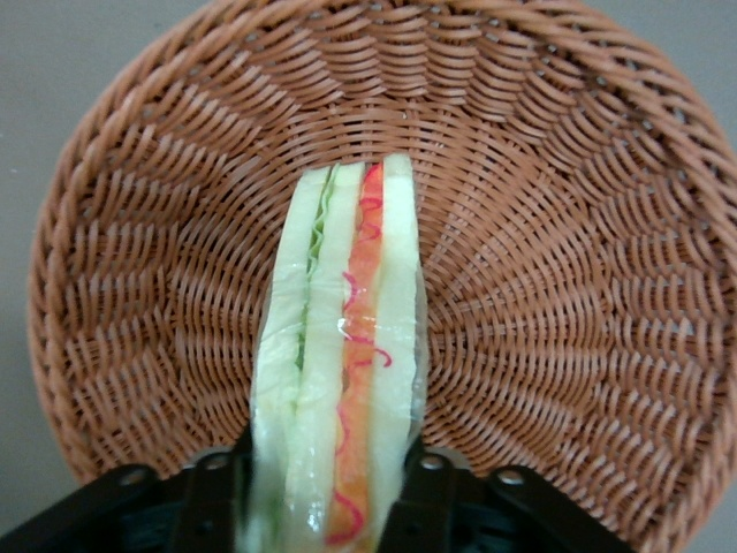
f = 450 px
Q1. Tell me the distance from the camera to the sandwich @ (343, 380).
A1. 12.8 cm.

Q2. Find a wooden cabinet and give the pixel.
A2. No wooden cabinet in this image.

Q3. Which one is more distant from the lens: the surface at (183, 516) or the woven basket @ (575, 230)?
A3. The woven basket @ (575, 230).

